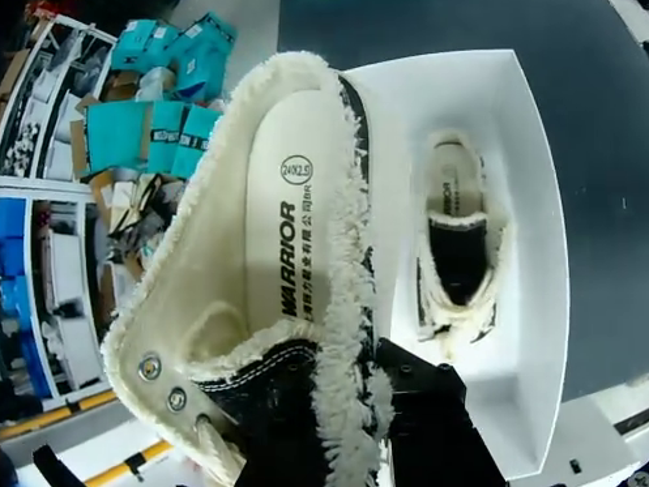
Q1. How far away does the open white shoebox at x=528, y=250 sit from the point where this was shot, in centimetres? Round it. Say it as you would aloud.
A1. Twenty-three centimetres.

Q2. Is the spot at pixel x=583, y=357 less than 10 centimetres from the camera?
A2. No.

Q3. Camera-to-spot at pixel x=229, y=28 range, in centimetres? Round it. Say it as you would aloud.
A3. One hundred thirty-five centimetres.

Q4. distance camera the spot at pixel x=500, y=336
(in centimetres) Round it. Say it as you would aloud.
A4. Twenty-six centimetres.

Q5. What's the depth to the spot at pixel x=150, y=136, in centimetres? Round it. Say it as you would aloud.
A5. Ninety-nine centimetres.

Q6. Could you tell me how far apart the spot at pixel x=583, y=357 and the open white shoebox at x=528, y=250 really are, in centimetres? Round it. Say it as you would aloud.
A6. Nineteen centimetres.

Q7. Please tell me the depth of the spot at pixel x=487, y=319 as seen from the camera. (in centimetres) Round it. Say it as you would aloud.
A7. Twenty-two centimetres.

